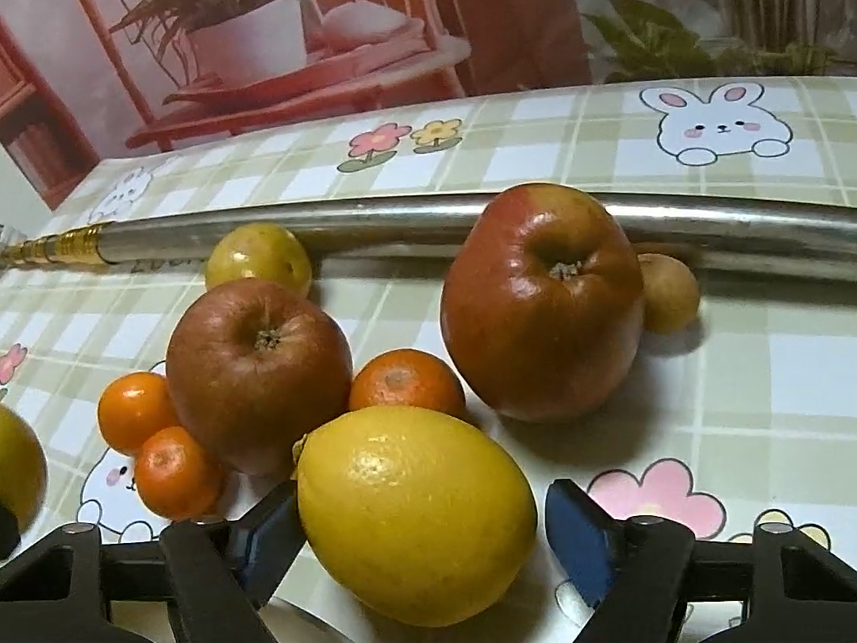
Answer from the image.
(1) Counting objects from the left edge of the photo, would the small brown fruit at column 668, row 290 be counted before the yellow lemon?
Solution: no
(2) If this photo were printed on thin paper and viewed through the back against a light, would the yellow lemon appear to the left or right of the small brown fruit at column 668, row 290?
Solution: right
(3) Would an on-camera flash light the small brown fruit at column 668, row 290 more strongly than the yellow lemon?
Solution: no
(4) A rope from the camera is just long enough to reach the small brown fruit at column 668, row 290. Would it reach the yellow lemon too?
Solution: yes
